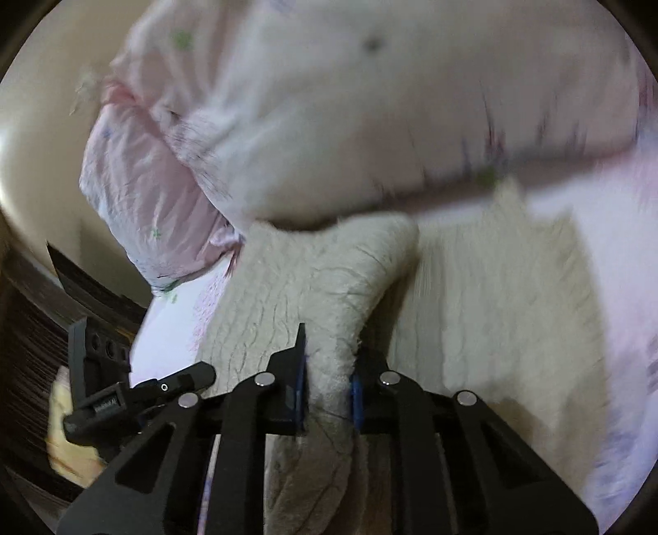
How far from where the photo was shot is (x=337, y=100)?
0.464ft

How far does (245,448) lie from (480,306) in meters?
0.12

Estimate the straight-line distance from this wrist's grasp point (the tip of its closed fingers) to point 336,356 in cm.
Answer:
3.7

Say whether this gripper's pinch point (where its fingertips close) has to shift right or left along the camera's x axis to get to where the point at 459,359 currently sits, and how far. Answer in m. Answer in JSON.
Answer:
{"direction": "right", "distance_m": 0.062}

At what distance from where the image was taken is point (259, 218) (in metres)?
0.28

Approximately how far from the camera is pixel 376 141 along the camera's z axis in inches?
6.47

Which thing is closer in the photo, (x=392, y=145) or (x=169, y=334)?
(x=392, y=145)

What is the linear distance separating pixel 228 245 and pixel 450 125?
1.111 ft

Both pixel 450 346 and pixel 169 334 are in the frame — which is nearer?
pixel 450 346

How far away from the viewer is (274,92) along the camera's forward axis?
150 mm

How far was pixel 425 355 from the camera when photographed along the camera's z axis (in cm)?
11.8

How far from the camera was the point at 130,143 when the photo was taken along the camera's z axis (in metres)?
0.26

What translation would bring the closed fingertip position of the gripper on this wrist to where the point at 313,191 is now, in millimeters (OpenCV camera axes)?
(-15, -107, 93)

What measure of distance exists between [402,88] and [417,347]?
0.499ft

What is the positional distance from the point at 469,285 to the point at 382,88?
5.10 inches

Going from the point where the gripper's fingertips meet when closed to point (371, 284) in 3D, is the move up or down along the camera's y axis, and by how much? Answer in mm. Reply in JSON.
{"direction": "up", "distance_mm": 29}

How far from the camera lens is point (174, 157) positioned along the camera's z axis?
0.928ft

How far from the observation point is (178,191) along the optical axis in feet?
1.02

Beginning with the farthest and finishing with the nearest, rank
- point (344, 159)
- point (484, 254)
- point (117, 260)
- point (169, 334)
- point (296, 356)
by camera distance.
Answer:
1. point (117, 260)
2. point (169, 334)
3. point (344, 159)
4. point (484, 254)
5. point (296, 356)

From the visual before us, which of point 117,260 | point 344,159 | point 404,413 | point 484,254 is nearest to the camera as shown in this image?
point 404,413

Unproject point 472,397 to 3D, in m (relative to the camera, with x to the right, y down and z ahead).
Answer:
(0.048, 0.042, 0.066)

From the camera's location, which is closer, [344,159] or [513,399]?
[513,399]

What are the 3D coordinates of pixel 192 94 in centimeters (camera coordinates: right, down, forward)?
(-13.8, -17.8, 18.5)

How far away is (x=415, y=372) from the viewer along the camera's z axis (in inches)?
4.53

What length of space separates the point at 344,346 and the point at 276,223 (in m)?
0.21

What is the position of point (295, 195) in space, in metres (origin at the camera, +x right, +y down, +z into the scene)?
(-0.030, -0.069, 0.231)

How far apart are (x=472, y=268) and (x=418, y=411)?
0.10m
